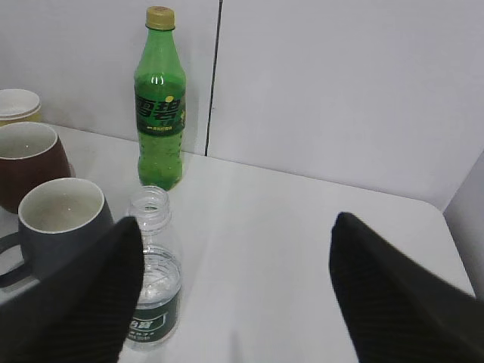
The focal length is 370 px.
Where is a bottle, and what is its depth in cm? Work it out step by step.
Pixel: (160, 81)
Edges: (135, 97), (184, 97)
Size in pixels = 184 − 135 = 49 px
Actual size ≈ 5.9 cm
Distance from the camera = focal length × actual size ÷ size in pixels = 370 × 5.9 ÷ 49 = 44.6 cm
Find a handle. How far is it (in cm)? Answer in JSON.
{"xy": [9, 241], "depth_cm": 40.6}
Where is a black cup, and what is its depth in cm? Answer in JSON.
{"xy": [64, 213], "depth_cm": 40.0}
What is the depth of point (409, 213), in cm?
55.7
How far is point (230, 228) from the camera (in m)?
0.48
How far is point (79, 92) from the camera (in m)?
0.61
